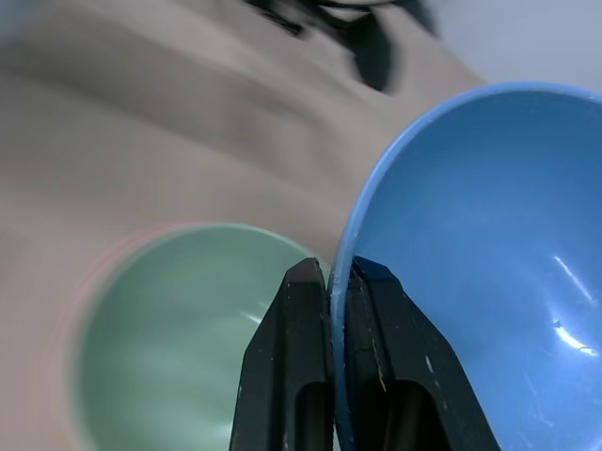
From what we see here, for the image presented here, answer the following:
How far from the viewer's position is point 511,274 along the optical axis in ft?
0.439

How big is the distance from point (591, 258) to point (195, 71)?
0.291 metres

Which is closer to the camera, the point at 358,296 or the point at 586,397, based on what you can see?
the point at 358,296

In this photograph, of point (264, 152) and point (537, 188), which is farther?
point (264, 152)

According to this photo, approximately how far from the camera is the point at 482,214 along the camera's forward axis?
127mm

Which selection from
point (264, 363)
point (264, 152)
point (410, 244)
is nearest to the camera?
point (264, 363)

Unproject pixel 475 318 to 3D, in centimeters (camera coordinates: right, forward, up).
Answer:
(6.2, 12.8, -3.3)

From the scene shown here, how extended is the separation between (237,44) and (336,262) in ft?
1.078

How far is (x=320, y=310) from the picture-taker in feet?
0.226

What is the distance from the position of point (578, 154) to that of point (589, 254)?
4.1cm

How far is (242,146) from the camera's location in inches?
11.73

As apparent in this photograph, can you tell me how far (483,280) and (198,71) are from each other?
0.273 metres

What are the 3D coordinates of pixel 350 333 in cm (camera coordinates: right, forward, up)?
(1.0, 6.9, -2.0)

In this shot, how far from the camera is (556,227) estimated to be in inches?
5.20

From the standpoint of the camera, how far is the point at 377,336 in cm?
6.6

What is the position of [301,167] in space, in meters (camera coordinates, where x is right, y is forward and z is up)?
(0.004, 0.324, 0.050)

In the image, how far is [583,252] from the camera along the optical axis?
0.132 meters

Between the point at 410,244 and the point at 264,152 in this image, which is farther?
the point at 264,152

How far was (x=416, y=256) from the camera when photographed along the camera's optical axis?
119mm

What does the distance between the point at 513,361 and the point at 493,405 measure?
1.7 centimetres

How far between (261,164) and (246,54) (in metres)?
0.121

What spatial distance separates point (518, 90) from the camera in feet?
0.288

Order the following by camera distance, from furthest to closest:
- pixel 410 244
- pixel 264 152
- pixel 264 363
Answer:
1. pixel 264 152
2. pixel 410 244
3. pixel 264 363
